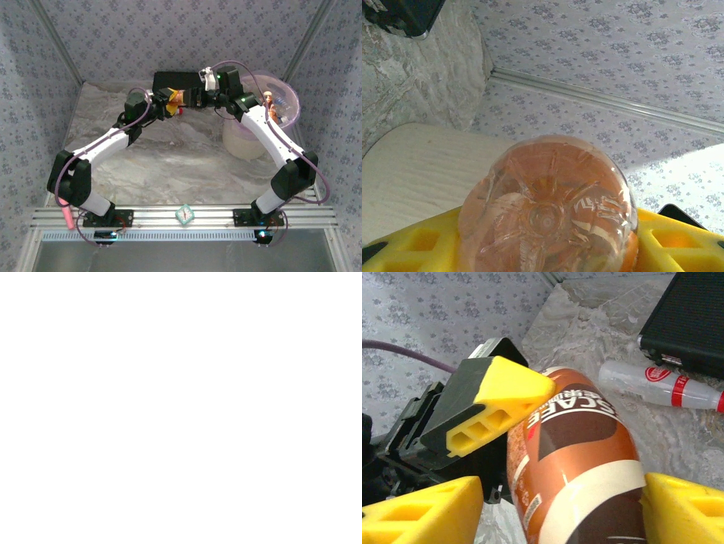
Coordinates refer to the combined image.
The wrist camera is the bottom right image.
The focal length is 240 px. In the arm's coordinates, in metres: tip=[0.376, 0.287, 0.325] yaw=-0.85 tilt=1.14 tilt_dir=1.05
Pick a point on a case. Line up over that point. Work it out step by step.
Case: at (713, 308)
Going straight down, the gripper lands at: (561, 487)
Error right in the image ≈ 0.111 m
Error up in the image ≈ 0.266 m
Image right, in the arm's axes = (cos(yaw), sin(yaw)) = (cos(-0.85), sin(-0.85)) = (0.660, -0.751)
Image up, in the arm's axes = (-sin(yaw), cos(yaw)) = (0.751, 0.660)
Move = error right × image right + error up × image up = 0.111 × (0.660, -0.751) + 0.266 × (0.751, 0.660) = (0.273, 0.092) m
New position = tip + move = (0.376, 0.287) + (0.273, 0.092) = (0.649, 0.379) m
Distance to move = √(0.273² + 0.092²) = 0.288 m
Already lined up (within 0.02 m)? 0.288 ≥ 0.02, so no
